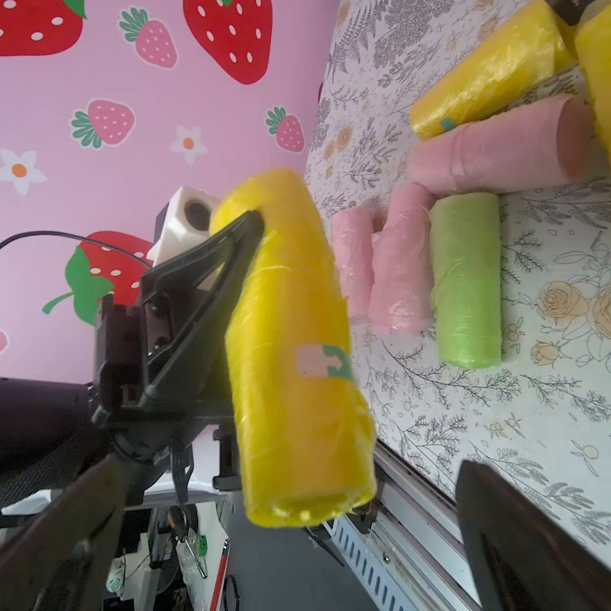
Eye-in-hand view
**After a vertical flip of this frame, where would the big pink roll at (527, 149) appear: left or right?**
right

**If a strip of tape covers one side edge of the picture far enough to hide the yellow roll at (304, 426) but not the big pink roll at (527, 149), which edge is it on: right or left?**
left

**Suppose the yellow roll at (304, 426) is centered in the frame; which way should the camera turn to center the green roll at (463, 215) instead, right or left?**
right

**Would a depth camera at this viewpoint give the big pink roll at (527, 149) a lesser depth reading than the yellow roll at (304, 426)?**
no

**To move the green roll at (463, 215) to the centre of the picture, should it be slid right or left?**
left

